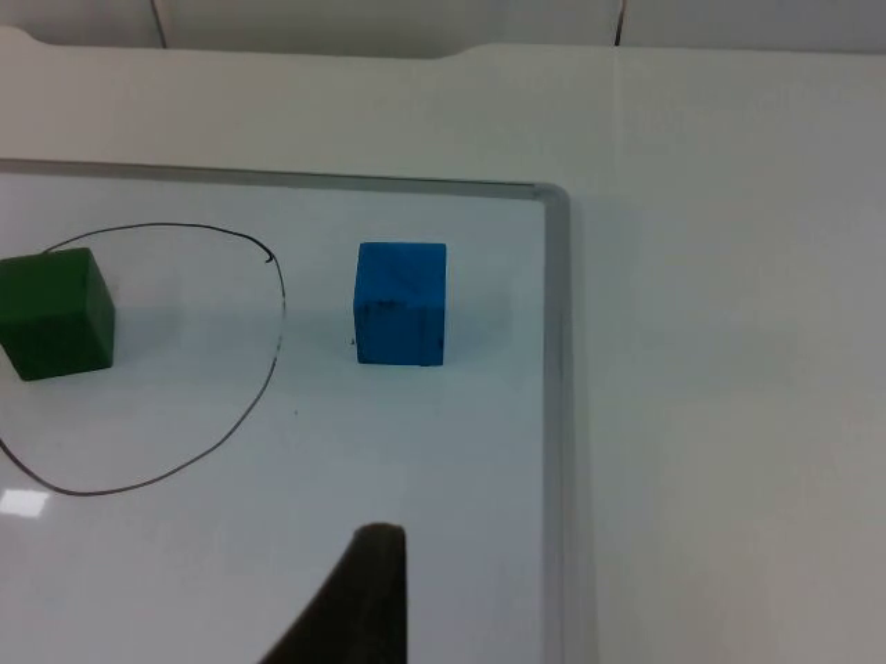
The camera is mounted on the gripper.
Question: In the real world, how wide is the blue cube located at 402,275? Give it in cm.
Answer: 4.8 centimetres

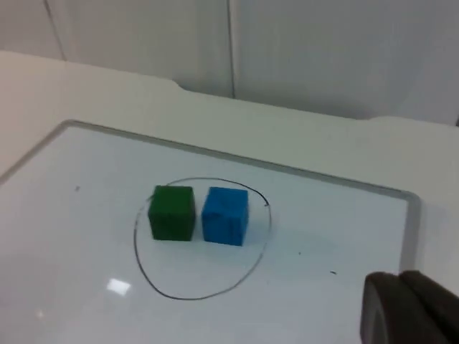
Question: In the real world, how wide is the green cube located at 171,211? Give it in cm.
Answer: 5.8 centimetres

